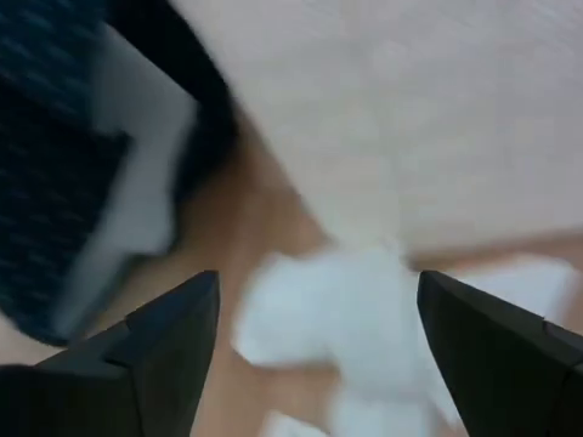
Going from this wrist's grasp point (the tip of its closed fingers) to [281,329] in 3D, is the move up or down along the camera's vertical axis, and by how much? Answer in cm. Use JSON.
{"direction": "down", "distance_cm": 3.3}

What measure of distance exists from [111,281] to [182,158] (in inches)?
4.09

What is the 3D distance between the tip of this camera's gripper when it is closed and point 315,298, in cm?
7.0

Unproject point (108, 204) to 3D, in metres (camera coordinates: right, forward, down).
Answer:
(-0.121, 0.258, -0.009)

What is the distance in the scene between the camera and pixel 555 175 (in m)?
0.172

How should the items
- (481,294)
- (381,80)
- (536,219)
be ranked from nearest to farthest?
(481,294), (381,80), (536,219)

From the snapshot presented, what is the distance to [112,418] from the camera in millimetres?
53

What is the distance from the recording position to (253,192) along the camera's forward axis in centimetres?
31.1

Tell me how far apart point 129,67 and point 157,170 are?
67mm

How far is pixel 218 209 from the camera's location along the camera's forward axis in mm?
313

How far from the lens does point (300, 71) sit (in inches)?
5.16

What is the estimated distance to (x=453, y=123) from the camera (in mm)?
149

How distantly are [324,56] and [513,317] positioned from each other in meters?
0.094

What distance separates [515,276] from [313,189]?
9.3 centimetres

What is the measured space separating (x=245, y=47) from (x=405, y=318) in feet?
0.387

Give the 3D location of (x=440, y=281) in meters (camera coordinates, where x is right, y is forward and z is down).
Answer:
(0.037, 0.098, 0.016)

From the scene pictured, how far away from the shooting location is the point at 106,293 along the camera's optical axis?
0.284 meters

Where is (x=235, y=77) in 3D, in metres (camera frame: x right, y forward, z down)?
(-0.019, 0.133, -0.048)

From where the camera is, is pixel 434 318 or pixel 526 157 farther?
pixel 526 157

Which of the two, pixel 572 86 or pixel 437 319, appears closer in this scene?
pixel 437 319

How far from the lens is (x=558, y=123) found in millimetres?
150

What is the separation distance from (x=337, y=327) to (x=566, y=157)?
119 millimetres

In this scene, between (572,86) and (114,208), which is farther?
(114,208)

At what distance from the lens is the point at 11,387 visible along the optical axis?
0.036 metres

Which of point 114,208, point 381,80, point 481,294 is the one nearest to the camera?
point 481,294

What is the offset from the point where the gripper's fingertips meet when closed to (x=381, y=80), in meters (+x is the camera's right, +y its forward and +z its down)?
(0.022, 0.025, -0.067)

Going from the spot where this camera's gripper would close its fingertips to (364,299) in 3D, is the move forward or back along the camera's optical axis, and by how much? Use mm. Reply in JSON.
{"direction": "forward", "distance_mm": 58}
